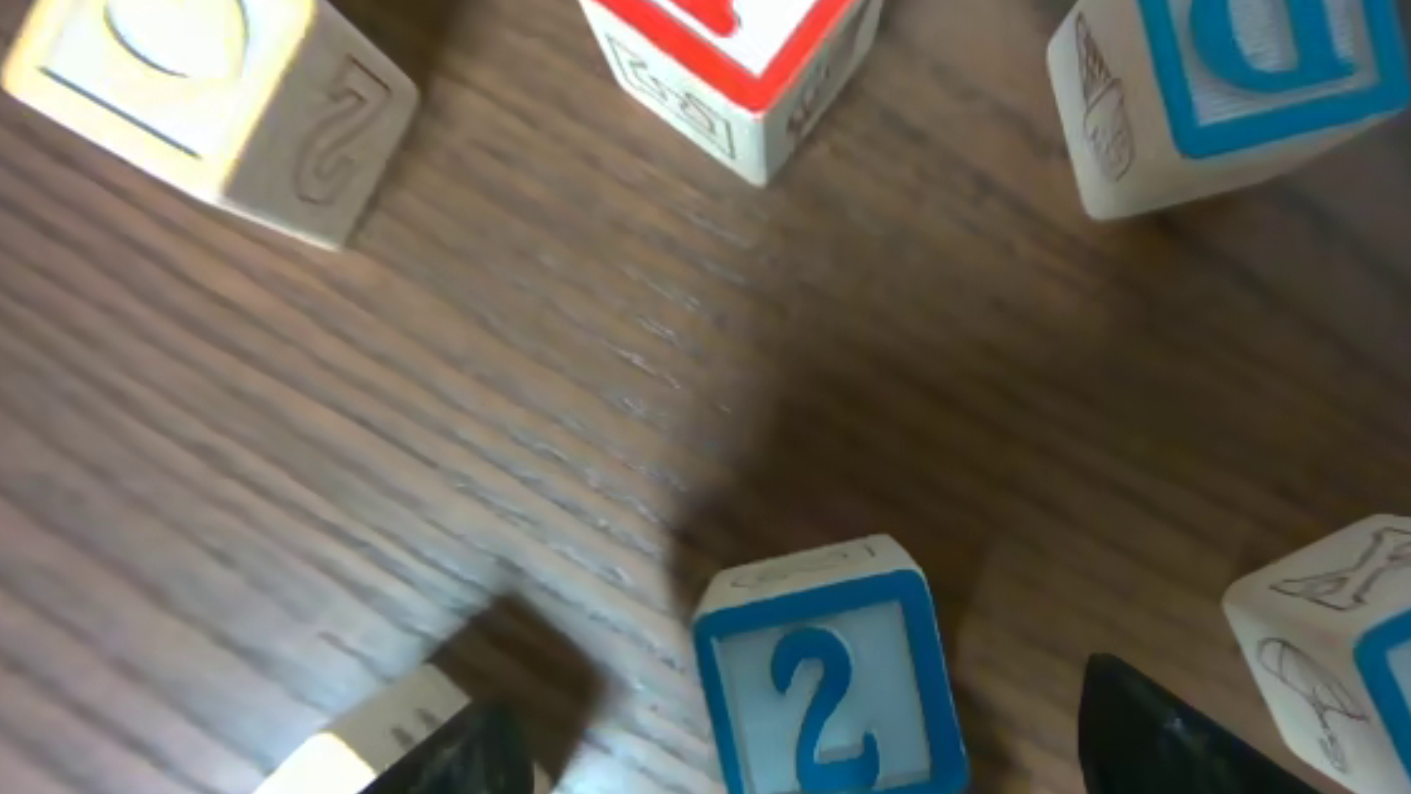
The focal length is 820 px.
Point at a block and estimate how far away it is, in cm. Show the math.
Position in the image: (842, 754)
Opposite edges: (712, 716), (943, 663)
Size in the image = √((943 - 712)² + (716 - 663)²) = 237 px
Physical size ≈ 2.9 cm
Distance from the camera = focal length · physical size / size in the image = 820 · 2.9 / 237 = 10.0 cm
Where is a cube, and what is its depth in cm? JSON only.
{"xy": [1210, 86], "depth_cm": 9.9}
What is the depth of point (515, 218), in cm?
12.9
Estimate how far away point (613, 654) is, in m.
0.13
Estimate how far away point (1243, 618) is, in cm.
12.4
